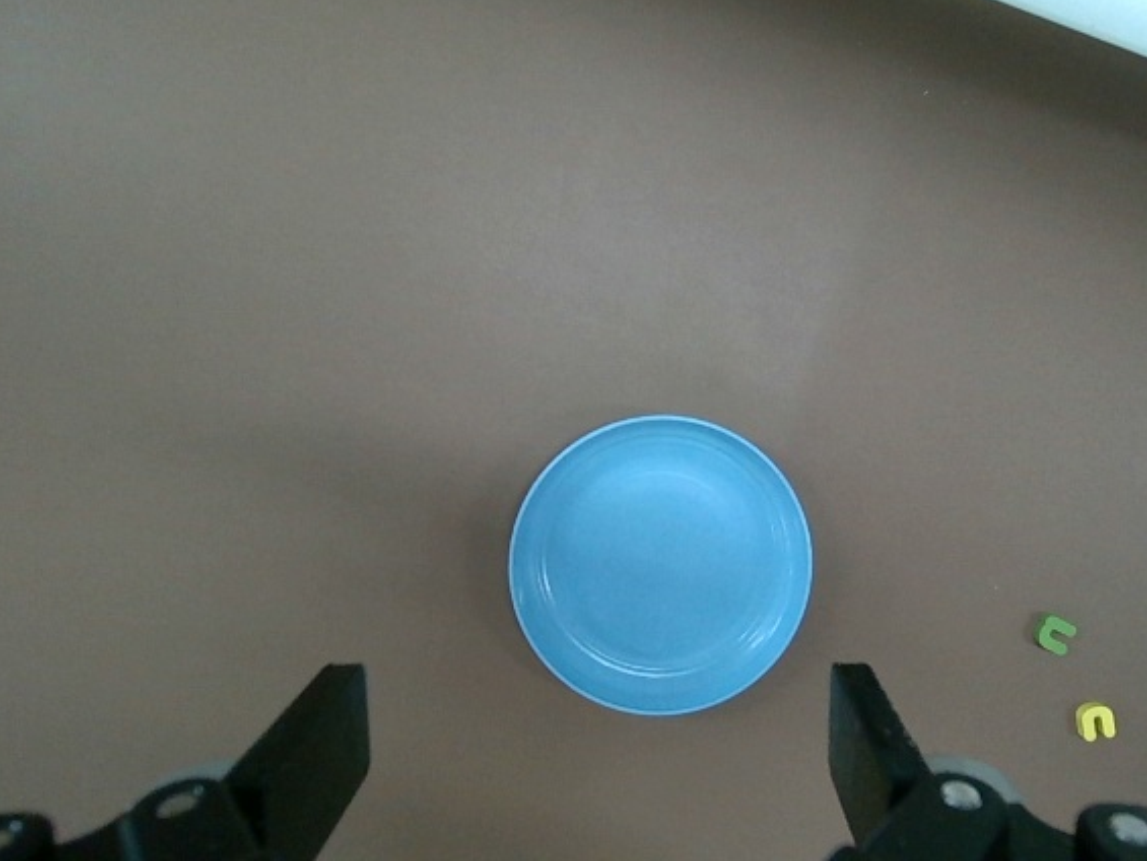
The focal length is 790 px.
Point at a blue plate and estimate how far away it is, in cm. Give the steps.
Location: (658, 561)
Edges: (510, 565), (811, 565)
Apparent span = 811 − 510 = 301 px
Actual span ≈ 19.6 cm
Depth = focal length × actual span ÷ apparent span = 790 × 19.6 ÷ 301 = 51.4 cm
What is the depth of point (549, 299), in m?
0.53
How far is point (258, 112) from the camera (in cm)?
51.1
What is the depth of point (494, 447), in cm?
52.7
